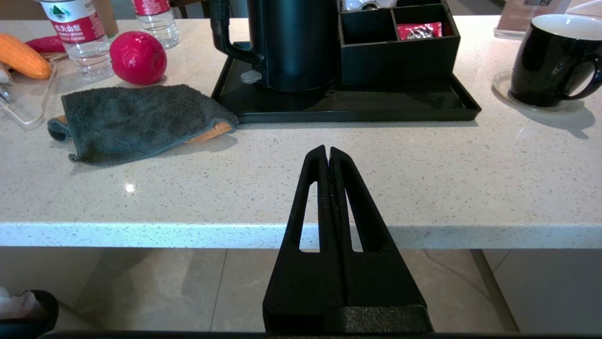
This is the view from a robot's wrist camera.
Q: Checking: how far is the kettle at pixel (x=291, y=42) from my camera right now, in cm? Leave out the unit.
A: 41.5
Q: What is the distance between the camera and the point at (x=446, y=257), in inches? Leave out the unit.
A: 48.2
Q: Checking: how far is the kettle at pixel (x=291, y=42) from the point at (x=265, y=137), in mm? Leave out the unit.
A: 136
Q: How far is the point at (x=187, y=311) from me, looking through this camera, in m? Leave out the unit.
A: 1.133
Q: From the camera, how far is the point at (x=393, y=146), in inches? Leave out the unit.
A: 14.8
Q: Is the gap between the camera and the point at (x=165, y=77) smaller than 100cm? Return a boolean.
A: True
